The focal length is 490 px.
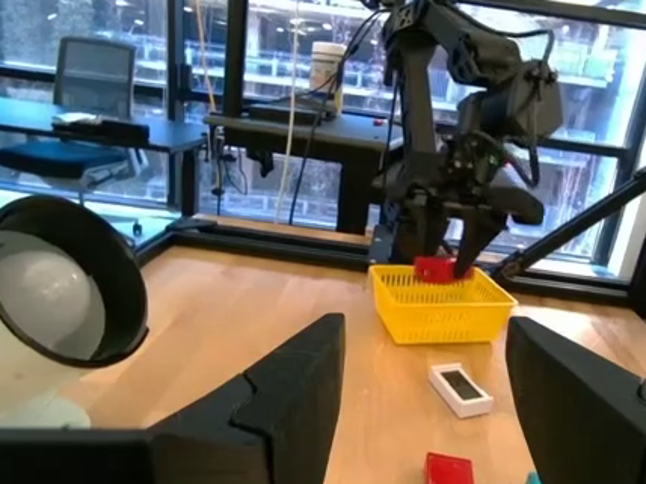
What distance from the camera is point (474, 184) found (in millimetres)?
520

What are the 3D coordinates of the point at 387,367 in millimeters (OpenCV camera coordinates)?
(67, 130, 499)

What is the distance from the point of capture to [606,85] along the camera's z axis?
315.4cm

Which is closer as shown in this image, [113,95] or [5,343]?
[5,343]

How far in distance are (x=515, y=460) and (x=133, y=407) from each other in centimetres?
31.6

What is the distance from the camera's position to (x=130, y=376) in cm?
45.5

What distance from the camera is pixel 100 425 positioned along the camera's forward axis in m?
0.394

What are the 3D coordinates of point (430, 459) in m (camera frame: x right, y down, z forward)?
(0.081, 0.163, 0.355)

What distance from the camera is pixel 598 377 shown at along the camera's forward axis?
0.229 feet

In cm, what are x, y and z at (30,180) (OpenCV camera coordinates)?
(-200.4, -42.6, 361.9)

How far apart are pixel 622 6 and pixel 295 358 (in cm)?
382.8

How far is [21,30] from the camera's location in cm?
352.2

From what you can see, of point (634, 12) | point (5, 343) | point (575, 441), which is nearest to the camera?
point (575, 441)

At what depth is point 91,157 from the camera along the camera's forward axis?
268.2cm

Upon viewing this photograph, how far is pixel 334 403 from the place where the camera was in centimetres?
9.3

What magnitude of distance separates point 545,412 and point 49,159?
2935mm

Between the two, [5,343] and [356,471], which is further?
[356,471]

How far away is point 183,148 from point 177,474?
206.7 cm

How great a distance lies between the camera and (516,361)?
95 mm

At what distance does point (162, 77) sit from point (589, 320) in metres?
3.477

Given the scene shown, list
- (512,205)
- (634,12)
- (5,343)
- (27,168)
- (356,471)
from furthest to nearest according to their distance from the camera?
(634,12) → (27,168) → (512,205) → (356,471) → (5,343)

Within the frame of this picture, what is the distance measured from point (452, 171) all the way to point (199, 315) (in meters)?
0.325

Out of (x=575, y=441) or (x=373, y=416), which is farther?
(x=373, y=416)
